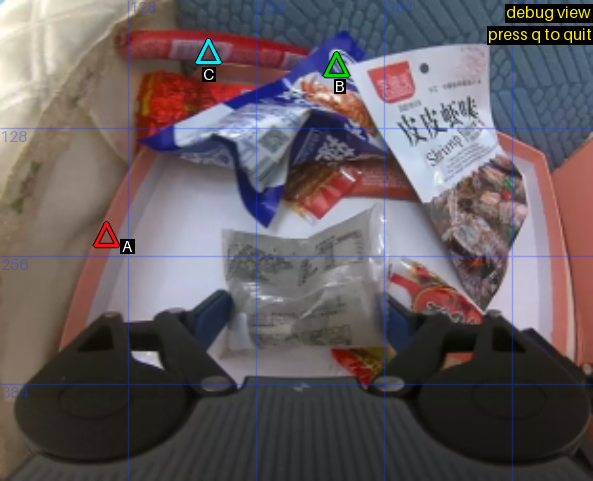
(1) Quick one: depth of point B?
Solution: 188 mm
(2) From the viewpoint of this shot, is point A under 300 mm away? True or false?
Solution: true
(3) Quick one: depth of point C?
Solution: 153 mm
